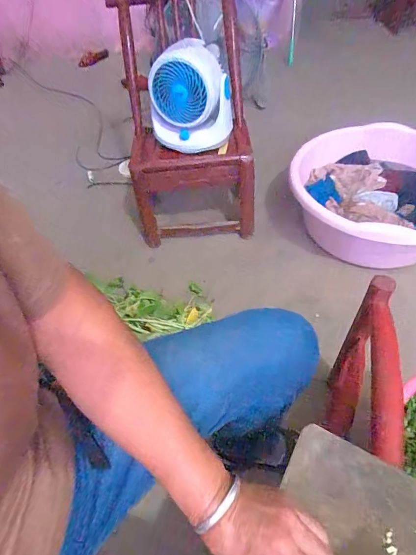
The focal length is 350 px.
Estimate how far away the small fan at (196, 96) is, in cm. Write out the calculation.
Edges: (190, 38), (190, 154)
Actual size ~ 30.5 cm
Size in the image = 154 - 38 = 116 px
Distance = focal length * actual size / size in the image = 350 * 30.5 / 116 = 92.0 cm
